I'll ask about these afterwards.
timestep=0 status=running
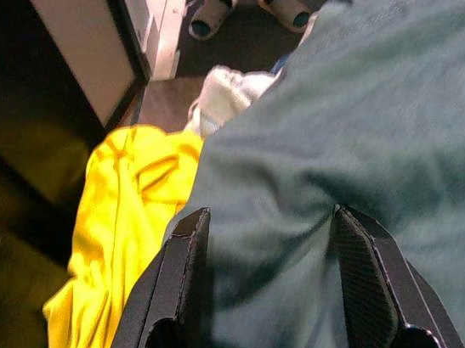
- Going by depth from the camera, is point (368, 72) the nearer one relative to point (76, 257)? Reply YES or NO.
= YES
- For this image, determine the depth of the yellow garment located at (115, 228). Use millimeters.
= 198
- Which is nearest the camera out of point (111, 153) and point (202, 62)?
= point (111, 153)
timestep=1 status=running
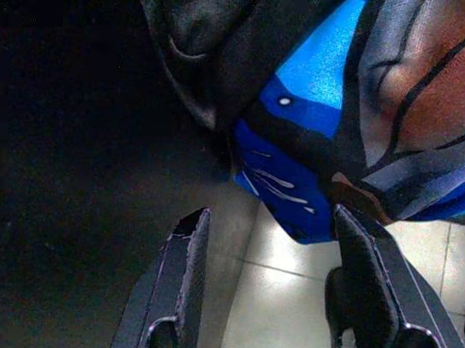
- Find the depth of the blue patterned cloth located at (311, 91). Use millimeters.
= 153
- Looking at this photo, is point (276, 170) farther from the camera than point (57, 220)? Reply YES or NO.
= YES
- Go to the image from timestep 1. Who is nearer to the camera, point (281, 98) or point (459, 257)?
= point (281, 98)
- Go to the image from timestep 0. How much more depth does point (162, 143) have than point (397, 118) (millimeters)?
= 113
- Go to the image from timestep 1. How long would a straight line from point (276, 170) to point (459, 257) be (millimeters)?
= 536
